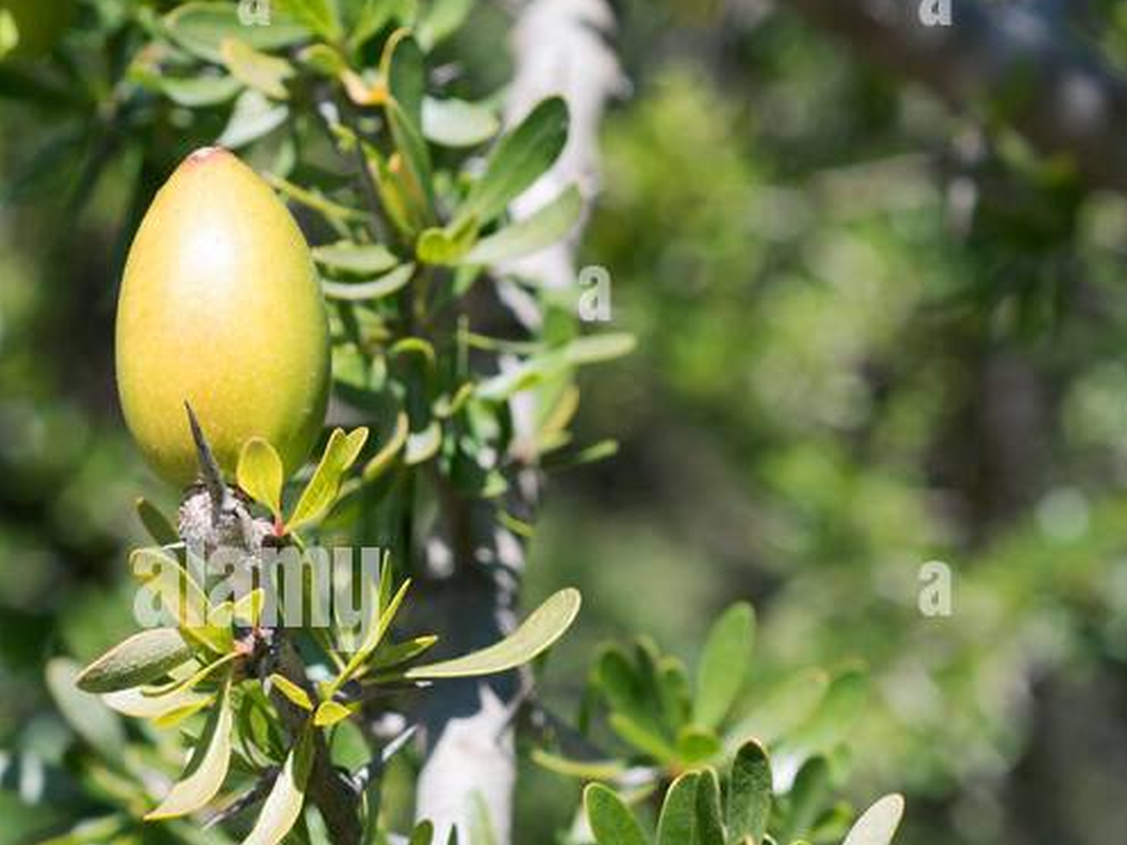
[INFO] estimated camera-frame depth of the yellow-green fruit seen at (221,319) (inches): 17
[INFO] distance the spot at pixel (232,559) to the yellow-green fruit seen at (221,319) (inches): 1
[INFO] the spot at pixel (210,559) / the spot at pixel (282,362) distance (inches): 1
